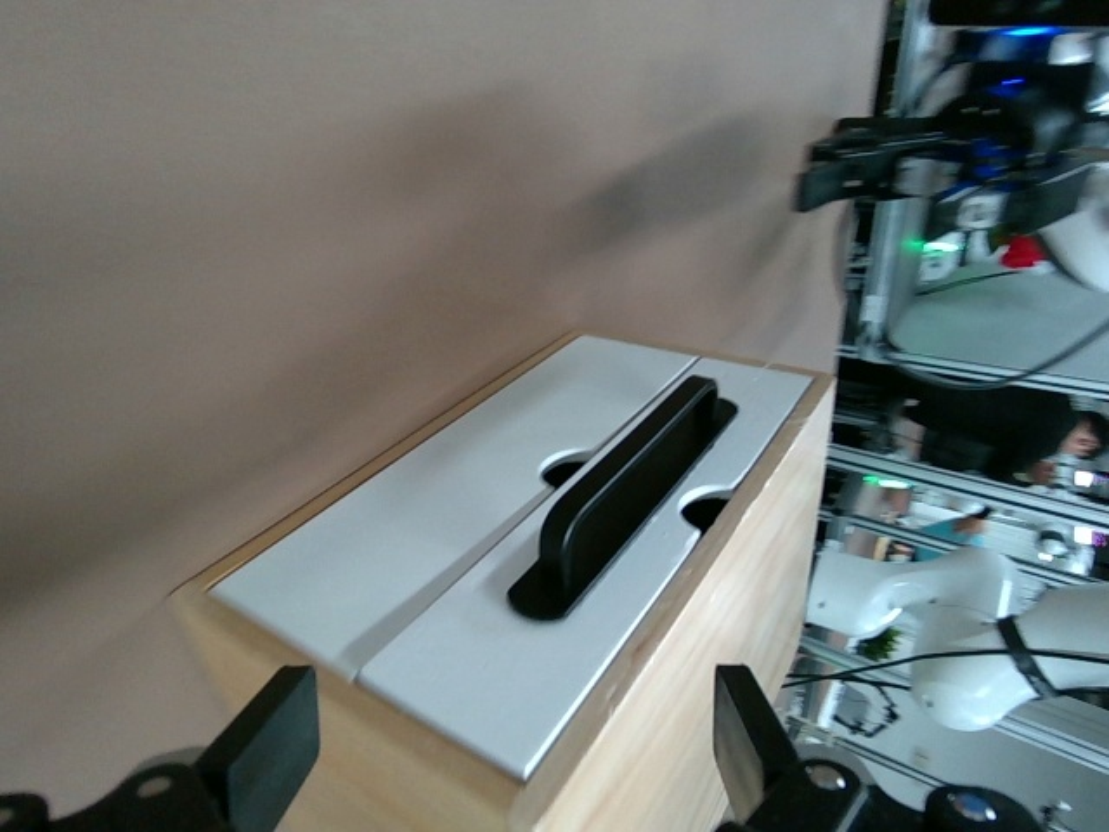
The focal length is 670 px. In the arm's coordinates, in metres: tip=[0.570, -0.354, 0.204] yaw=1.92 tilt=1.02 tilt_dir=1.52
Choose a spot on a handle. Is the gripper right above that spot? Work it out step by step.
Handle: pixel (621, 494)
Spot straight below the gripper: (92, 460)
Gap right in the image ≈ 0.155 m
Gap up in the image ≈ -0.042 m
Image right, in the arm's axes = (cos(yaw), sin(yaw)) = (cos(1.92), sin(1.92)) = (-0.342, 0.940)
Image up, in the arm's axes = (-sin(yaw), cos(yaw)) = (-0.940, -0.342)
Move = gap right × image right + gap up × image up = 0.155 × (-0.342, 0.940) + (-0.042) × (-0.940, -0.342) = (-0.014, 0.160) m
Target = tip + move = (0.570, -0.354) + (-0.014, 0.160) = (0.556, -0.194) m
Length of the move = √((-0.014)² + 0.160²) = 0.161 m
Lined up (within 0.02 m)? 0.161 ≥ 0.02, so no
